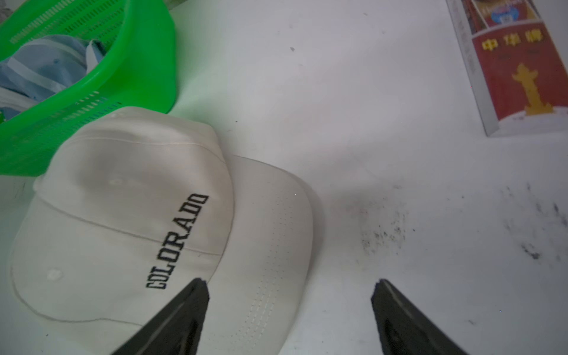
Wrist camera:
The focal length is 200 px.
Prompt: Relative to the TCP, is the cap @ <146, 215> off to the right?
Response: No.

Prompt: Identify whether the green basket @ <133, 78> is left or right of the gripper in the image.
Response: Left.

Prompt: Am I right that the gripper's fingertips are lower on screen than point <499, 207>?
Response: Yes.

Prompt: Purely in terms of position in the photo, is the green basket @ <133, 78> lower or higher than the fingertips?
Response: Higher.

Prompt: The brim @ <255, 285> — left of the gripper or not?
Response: Yes.

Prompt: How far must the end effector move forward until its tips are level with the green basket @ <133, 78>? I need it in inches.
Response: Approx. 6.9 in.

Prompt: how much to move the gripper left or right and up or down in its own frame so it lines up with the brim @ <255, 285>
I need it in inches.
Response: Left 1.1 in, down 3.1 in.

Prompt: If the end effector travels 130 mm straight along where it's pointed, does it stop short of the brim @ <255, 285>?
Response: No.

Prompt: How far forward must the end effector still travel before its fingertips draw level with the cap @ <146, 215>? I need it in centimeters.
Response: Approx. 5.7 cm.

